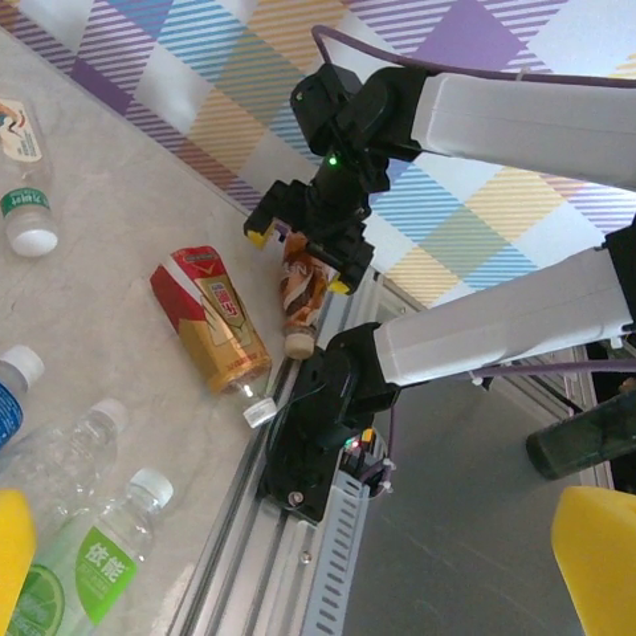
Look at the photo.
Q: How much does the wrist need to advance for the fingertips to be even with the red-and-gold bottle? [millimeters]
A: 362 mm
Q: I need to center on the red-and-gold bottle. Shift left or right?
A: left
